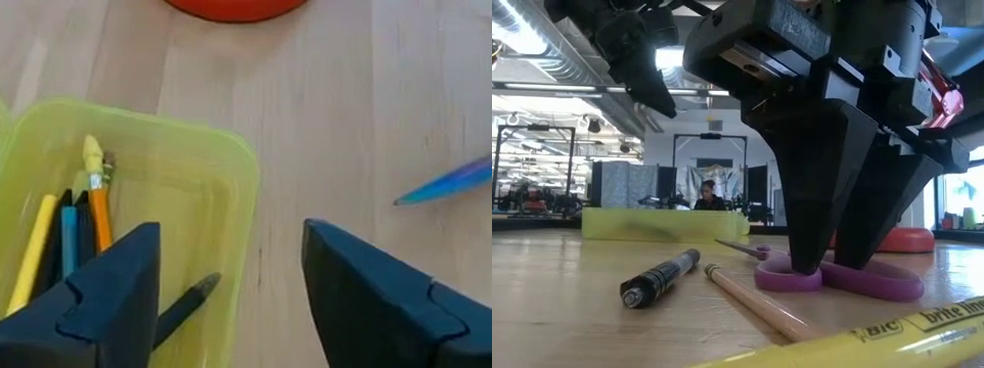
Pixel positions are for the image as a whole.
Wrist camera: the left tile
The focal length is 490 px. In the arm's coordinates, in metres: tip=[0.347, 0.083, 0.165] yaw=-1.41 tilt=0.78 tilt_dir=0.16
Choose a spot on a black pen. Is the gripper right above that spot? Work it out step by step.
Black pen: at (192, 301)
Going straight down, the gripper lands at: (207, 329)
Error right in the picture ≈ -0.008 m
Error up in the picture ≈ 0.013 m
Picture right, in the arm's axes = (cos(yaw), sin(yaw)) = (cos(-1.41), sin(-1.41)) = (0.160, -0.987)
Picture up, in the arm's axes = (-sin(yaw), cos(yaw)) = (0.987, 0.160)
Move = error right × picture right + error up × picture up = -0.008 × (0.160, -0.987) + 0.013 × (0.987, 0.160) = (0.012, 0.010) m
Target = tip + move = (0.347, 0.083) + (0.012, 0.010) = (0.359, 0.093) m
Length of the move = √(0.012² + 0.010²) = 0.016 m
Lined up (within 0.02 m)? 0.016 < 0.02, so yes
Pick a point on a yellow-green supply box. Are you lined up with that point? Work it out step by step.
Yellow-green supply box: at (214, 159)
Going straight down, the gripper lands at: (207, 329)
Error right in the picture ≈ 0.005 m
Error up in the picture ≈ 0.101 m
Picture right, in the arm's axes = (cos(yaw), sin(yaw)) = (cos(-1.41), sin(-1.41)) = (0.160, -0.987)
Picture up, in the arm's axes = (-sin(yaw), cos(yaw)) = (0.987, 0.160)
Move = error right × picture right + error up × picture up = 0.005 × (0.160, -0.987) + 0.101 × (0.987, 0.160) = (0.100, 0.011) m
Target = tip + move = (0.347, 0.083) + (0.100, 0.011) = (0.447, 0.094) m
Length of the move = √(0.100² + 0.011²) = 0.101 m
Lined up (within 0.02 m)? 0.101 ≥ 0.02, so no
